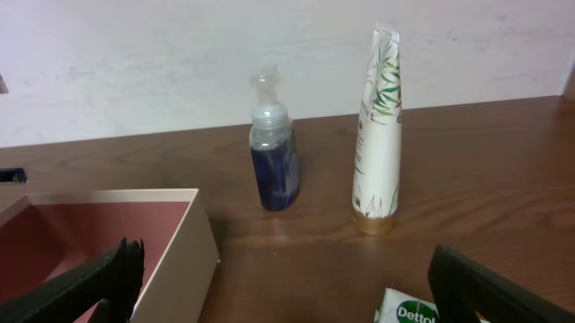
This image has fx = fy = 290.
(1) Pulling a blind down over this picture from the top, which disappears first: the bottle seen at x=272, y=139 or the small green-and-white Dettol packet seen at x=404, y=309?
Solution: The bottle.
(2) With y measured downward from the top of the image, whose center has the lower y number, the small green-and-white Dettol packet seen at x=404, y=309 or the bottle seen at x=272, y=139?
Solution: The bottle.
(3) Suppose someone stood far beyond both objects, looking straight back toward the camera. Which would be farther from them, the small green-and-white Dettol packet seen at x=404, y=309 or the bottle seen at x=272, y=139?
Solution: The small green-and-white Dettol packet.
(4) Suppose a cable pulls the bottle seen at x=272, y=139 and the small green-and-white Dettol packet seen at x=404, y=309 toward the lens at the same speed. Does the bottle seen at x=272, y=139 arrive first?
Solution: No.
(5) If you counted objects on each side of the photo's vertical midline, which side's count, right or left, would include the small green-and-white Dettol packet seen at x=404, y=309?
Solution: Right.
